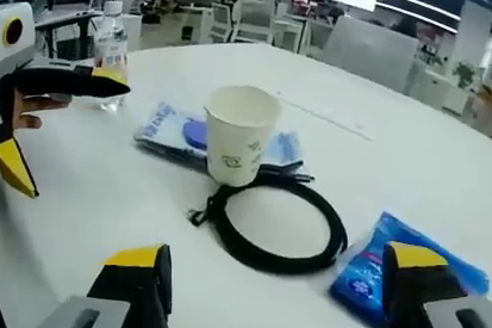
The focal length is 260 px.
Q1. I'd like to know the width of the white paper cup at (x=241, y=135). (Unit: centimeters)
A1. 5.6

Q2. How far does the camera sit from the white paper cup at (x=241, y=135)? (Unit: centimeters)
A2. 20.7

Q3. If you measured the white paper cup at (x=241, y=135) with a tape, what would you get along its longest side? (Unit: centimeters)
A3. 10.0

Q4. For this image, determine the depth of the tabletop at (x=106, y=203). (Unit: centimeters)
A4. 20.6

